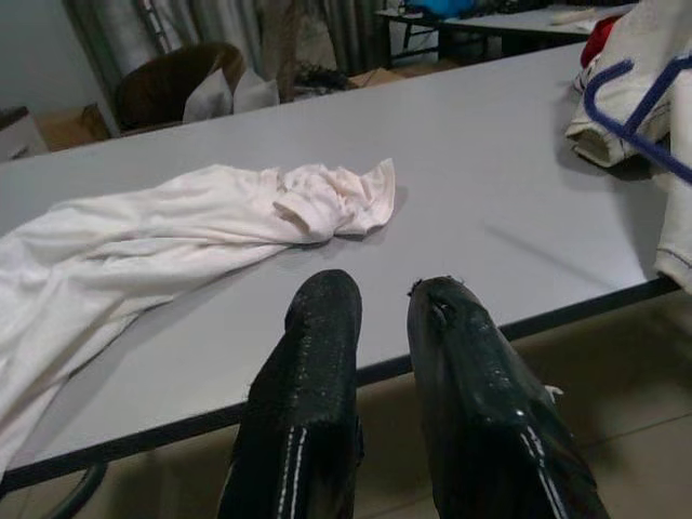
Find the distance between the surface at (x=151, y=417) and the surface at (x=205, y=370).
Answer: about 0.041 m
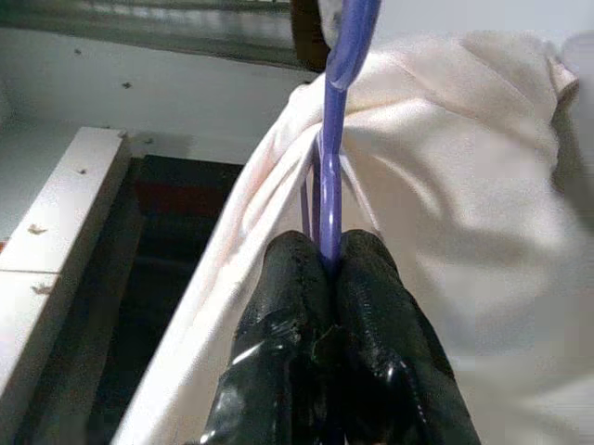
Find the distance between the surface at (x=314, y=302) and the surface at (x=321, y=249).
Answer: about 0.023 m
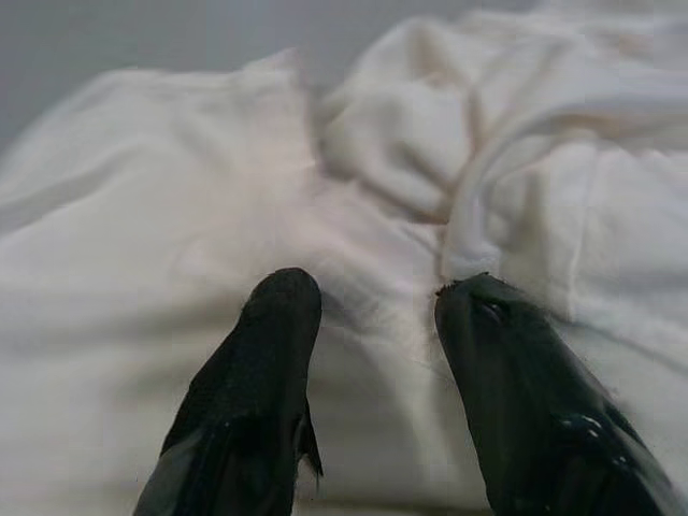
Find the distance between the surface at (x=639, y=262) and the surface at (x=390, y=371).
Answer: about 0.058 m
